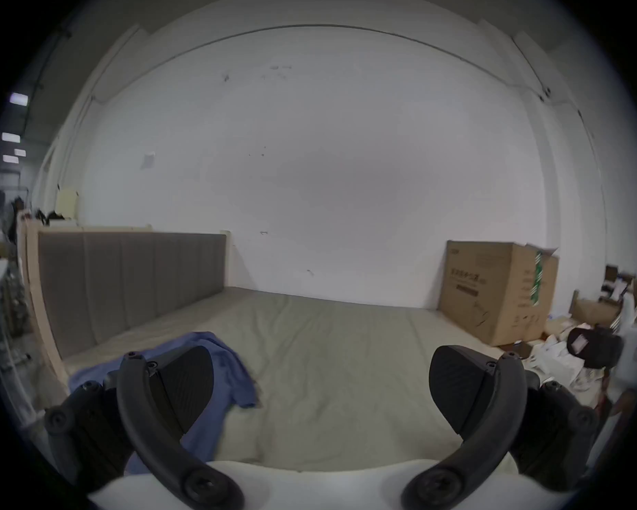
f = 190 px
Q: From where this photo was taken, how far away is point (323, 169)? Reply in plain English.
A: Point (323, 169) appears at a camera distance of 1.22m.
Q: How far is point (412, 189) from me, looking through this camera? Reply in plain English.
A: Point (412, 189) appears at a camera distance of 1.19m.
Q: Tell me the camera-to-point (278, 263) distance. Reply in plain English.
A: In camera coordinates, point (278, 263) has a depth of 1.28m.
